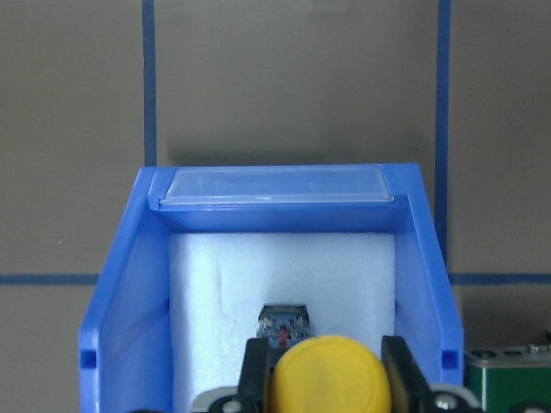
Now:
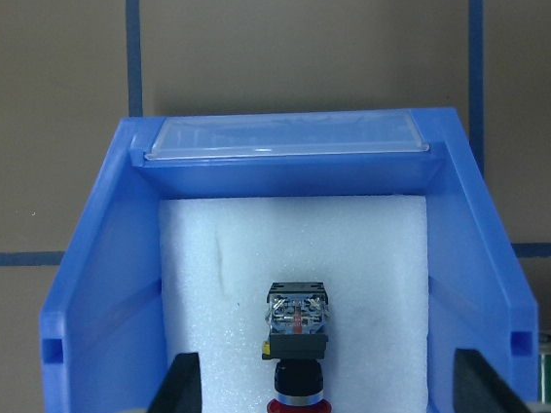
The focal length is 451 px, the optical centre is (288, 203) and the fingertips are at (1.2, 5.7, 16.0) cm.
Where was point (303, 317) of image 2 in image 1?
[288, 333]
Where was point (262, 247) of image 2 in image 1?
[255, 275]
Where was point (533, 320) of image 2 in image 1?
[460, 342]
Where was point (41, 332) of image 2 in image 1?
[80, 345]
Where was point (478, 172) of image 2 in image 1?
[430, 219]
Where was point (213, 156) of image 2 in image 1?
[216, 202]
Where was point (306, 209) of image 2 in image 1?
[293, 244]
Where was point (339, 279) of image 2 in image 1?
[319, 302]
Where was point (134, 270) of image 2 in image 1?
[149, 294]
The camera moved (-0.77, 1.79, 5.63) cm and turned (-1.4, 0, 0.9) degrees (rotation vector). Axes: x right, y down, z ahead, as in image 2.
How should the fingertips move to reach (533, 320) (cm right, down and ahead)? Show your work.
Match in image 1: (460, 342)
Lens distortion: small
Without the rotation = (460, 342) rotated by (1.4, 0, -0.9) degrees = (461, 327)
Disparity in x = 461 - 533 = -72 px
Pixels from centre = 461 - 288 = 173 px
Depth = (focal length · move right - pixels from centre · move ahead) / disparity = (451 · (-0.77) - 173 · 5.63) / (-72) = (-347.27 - 973.99) / (-72) = -1321.26 / (-72) = 18.4 cm
Right of the camera = (x - centre x) · depth / focal length = (533 - 288) · 18.4 / 451 = 10.0 cm
Down from the camera = (y - centre y) · depth / focal length = (320 - 203) · 18.4 / 451 = 4.8 cm
From the fingertips = (right, down, depth) - fingertips = (10.0, 4.8, 18.4) - (1.2, 5.7, 16.0) = (8.8, -0.9, 2.4) cm
Would closing now pinch that exact spot? no
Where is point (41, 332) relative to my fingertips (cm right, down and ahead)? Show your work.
Match in image 1: (80, 345)
Lens distortion: small
Without the rotation = (80, 345) rotated by (1.4, 0, -0.9) degrees = (84, 336)
Disparity in x = 84 - 41 = 43 px
Pixels from centre = 84 - 288 = -204 px
Depth = (focal length · move right - pixels from centre · move ahead) / disparity = (451 · (-0.77) - (-204) · 5.63) / 43 = (-347.27 - (-1148.52)) / 43 = 801.25 / 43 = 18.6 cm
Right of the camera = (x - centre x) · depth / focal length = (41 - 288) · 18.6 / 451 = -10.2 cm
Down from the camera = (y - centre y) · depth / focal length = (332 - 203) · 18.6 / 451 = 5.3 cm
From the fingertips = (right, down, depth) - fingertips = (-10.2, 5.3, 18.6) - (1.2, 5.7, 16.0) = (-11.4, -0.4, 2.6) cm
Would closing now pinch that exact spot? no
